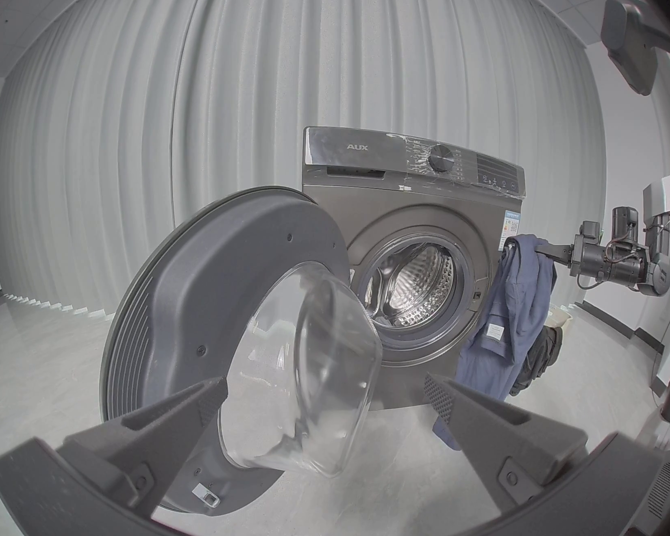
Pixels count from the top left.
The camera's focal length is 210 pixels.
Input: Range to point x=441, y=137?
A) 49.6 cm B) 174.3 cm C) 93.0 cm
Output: C) 93.0 cm
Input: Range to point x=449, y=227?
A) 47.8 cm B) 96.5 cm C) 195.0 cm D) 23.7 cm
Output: A) 47.8 cm
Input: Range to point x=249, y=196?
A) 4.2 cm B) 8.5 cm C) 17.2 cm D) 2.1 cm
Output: C) 17.2 cm
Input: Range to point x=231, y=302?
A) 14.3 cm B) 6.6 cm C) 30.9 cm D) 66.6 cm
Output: A) 14.3 cm
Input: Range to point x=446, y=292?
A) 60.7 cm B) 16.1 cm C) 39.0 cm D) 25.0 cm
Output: A) 60.7 cm
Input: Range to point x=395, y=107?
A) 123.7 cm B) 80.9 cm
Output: B) 80.9 cm
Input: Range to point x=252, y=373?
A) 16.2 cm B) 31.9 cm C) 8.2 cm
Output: A) 16.2 cm
